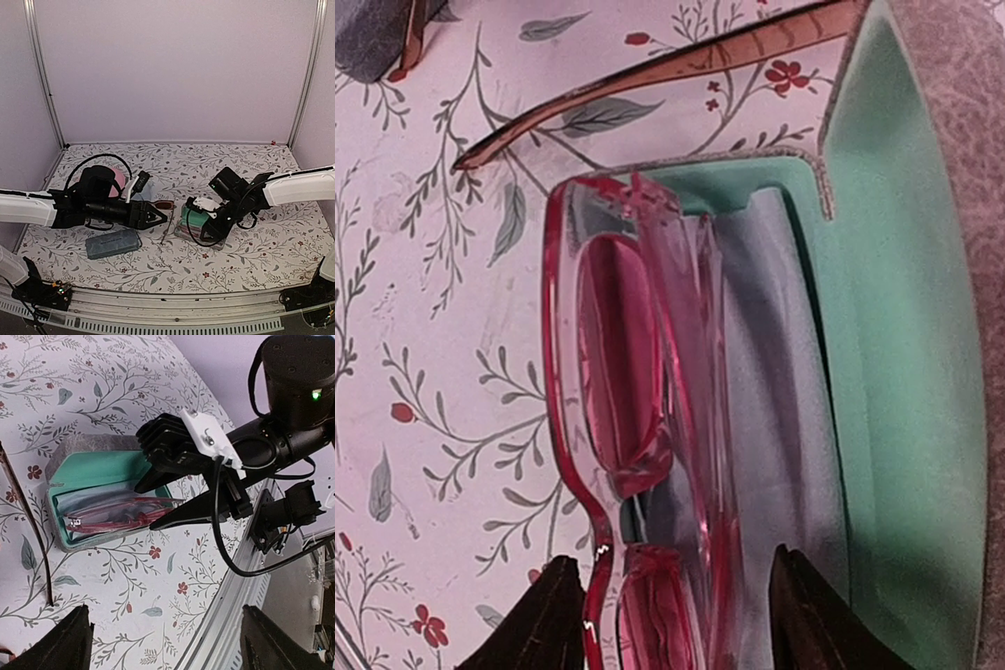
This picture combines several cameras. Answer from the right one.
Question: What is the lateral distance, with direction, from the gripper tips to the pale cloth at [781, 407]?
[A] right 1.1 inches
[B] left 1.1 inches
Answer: A

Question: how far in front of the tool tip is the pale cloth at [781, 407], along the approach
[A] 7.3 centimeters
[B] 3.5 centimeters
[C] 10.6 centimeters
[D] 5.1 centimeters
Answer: B

